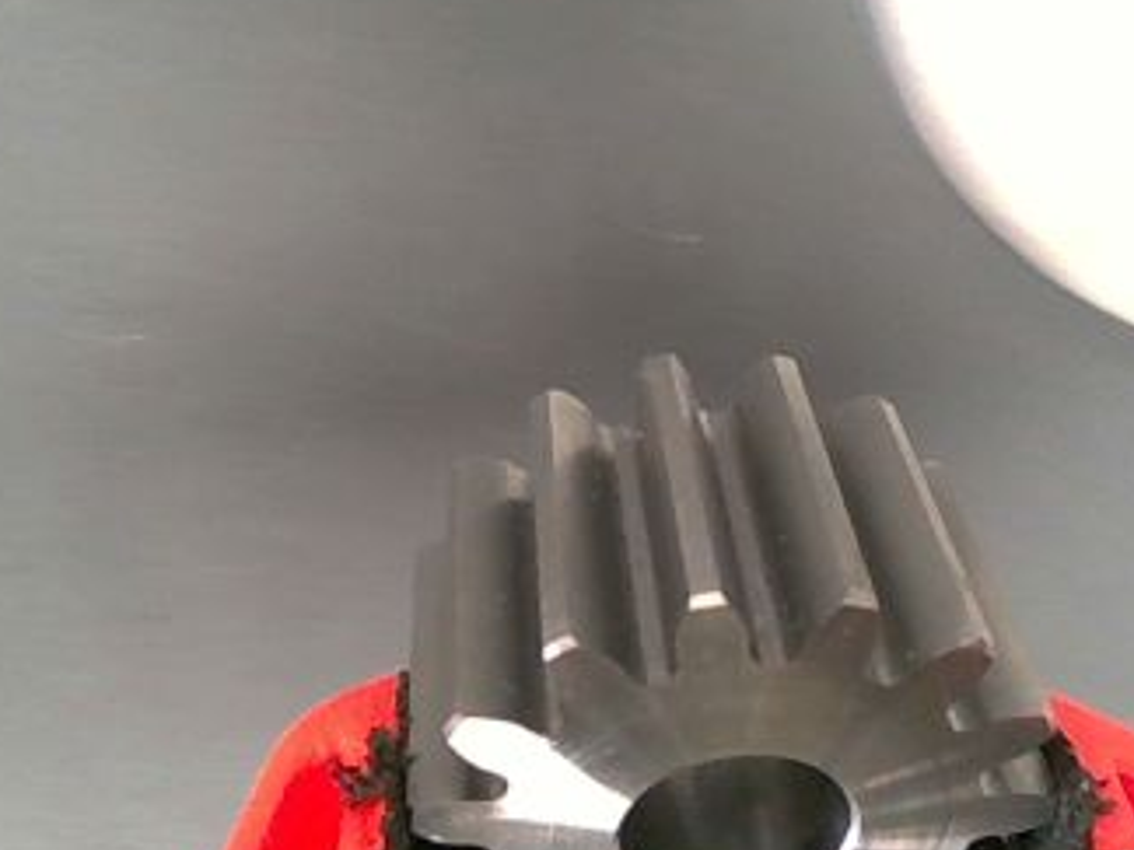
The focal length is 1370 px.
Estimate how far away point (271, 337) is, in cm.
16.6
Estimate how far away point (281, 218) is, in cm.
15.9
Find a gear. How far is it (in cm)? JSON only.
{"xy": [722, 725], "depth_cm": 7.9}
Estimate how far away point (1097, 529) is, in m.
0.195
